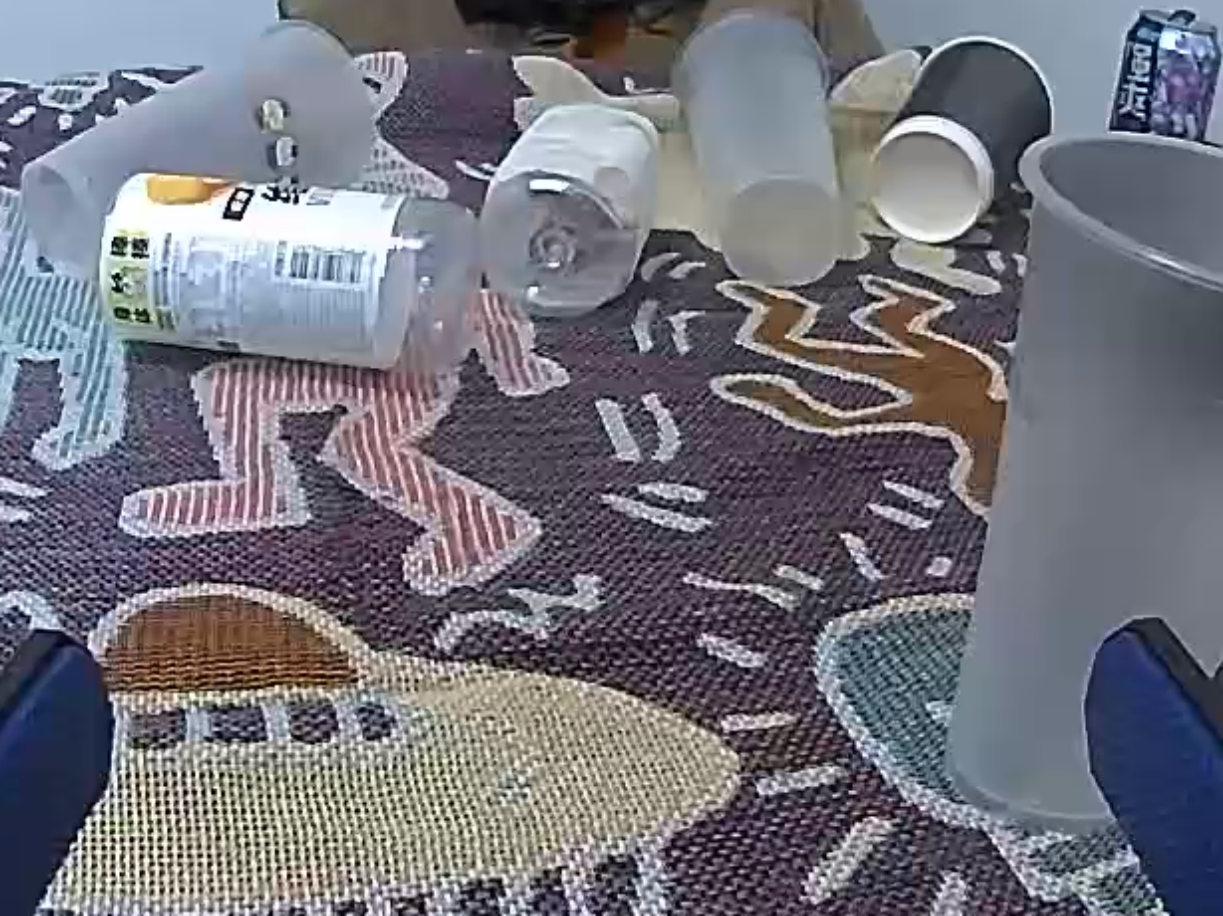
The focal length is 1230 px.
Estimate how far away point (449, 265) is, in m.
0.431
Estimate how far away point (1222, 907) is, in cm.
8.0
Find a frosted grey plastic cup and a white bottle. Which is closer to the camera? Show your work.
Frosted grey plastic cup: at (1208, 325), depth ≈ 19.0 cm
White bottle: at (566, 210), depth ≈ 47.5 cm
Depths: 19.0 < 47.5
Closer to the camera: frosted grey plastic cup
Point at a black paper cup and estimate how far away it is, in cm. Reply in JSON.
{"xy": [953, 156], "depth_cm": 58.4}
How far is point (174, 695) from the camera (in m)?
0.279
